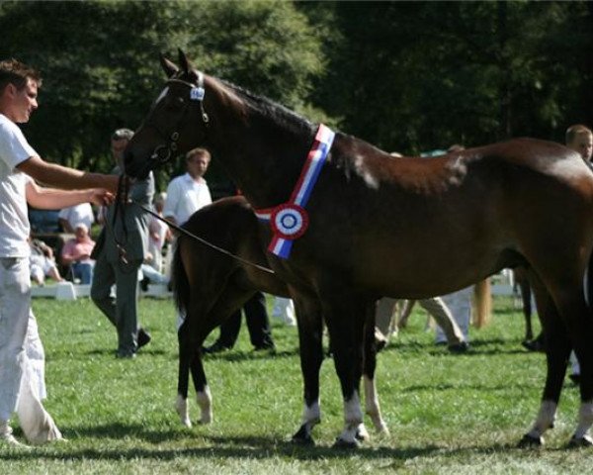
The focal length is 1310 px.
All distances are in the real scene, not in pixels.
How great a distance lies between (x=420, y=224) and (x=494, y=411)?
7.95 feet

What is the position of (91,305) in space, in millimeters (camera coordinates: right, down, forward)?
(-3520, 1162, 22516)

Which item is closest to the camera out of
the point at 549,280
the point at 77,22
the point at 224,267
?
the point at 549,280

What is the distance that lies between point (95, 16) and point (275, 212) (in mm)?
31597

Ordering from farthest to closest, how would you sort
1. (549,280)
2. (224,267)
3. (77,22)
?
(77,22) → (224,267) → (549,280)

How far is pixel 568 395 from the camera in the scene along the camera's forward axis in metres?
10.8

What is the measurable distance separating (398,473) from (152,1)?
33214mm

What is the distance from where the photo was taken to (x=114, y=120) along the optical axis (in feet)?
133

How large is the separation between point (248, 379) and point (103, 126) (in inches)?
1183

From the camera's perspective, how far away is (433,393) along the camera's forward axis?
11.1 metres

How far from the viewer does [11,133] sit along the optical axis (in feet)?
26.1

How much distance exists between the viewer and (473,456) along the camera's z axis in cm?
791

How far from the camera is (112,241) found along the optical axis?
46.2 feet

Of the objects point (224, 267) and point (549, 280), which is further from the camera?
point (224, 267)

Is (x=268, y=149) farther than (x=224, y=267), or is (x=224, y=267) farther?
(x=224, y=267)

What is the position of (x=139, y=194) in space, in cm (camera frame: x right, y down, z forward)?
(-164, -45, 1373)

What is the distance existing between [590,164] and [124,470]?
3.64 m

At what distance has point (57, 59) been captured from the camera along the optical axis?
37.6m

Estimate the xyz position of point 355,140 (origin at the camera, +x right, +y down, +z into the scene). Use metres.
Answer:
(0.38, -0.63, 8.53)

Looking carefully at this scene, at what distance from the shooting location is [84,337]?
55.4ft

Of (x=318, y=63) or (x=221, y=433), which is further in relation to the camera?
(x=318, y=63)

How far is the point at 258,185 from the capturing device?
8391 mm

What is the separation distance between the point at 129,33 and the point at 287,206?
105 ft
